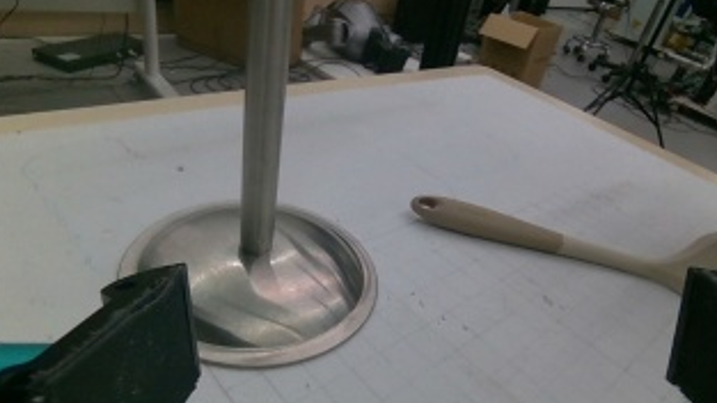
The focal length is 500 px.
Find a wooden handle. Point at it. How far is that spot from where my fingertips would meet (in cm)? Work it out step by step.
Where the fingertips would meet: at (425, 291), depth ~ 11.4 cm
Wooden handle: at (447, 214), depth ~ 37.3 cm
Ahead = object depth - fingertip depth = 37.3 - 11.4 = 25.9 cm
Right of the fingertips ~ 3.9 cm
Down from the fingertips ~ -4.1 cm
Total distance = sqrt(ahead**2 + right**2 + down**2) = sqrt(25.9**2 + 3.9**2 + (-4.1)**2) = 26.5 cm
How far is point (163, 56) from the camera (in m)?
2.119
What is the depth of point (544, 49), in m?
2.661
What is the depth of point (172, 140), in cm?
40.7
